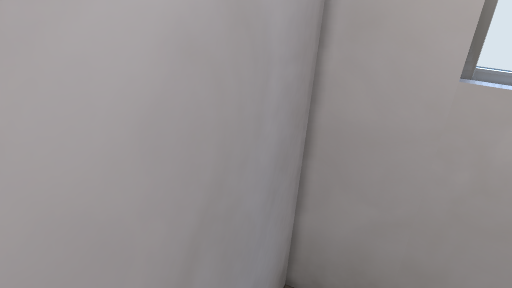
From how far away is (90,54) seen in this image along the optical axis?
0.309 meters

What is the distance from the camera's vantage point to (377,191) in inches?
46.91

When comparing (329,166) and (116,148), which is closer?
(116,148)

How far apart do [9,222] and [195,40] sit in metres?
0.287

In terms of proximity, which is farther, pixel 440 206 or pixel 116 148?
pixel 440 206

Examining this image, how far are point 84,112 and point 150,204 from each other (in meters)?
0.167

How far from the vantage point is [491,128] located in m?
0.987

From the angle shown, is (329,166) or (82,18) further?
(329,166)

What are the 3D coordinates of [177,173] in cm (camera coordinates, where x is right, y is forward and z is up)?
(-10.8, 49.0, -4.0)

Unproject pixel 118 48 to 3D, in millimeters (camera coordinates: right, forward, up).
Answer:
(-130, 337, 90)

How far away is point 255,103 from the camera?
2.314 ft

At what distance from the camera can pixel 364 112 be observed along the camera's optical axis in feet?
3.640

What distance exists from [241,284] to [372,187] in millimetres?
555

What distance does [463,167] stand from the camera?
105.5 cm

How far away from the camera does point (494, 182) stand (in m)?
1.037

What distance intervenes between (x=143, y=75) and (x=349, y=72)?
82.2 cm

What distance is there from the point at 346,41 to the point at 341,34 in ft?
0.083

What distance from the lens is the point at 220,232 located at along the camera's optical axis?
68.9cm

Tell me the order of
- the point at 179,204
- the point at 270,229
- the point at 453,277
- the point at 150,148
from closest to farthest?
the point at 150,148, the point at 179,204, the point at 270,229, the point at 453,277

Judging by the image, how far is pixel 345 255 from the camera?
4.394 ft

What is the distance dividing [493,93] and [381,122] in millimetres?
296

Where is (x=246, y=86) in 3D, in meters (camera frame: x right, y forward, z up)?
(-0.017, 0.644, 0.104)

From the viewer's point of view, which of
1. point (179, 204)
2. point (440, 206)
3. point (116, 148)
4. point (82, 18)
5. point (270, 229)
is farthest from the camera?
point (440, 206)
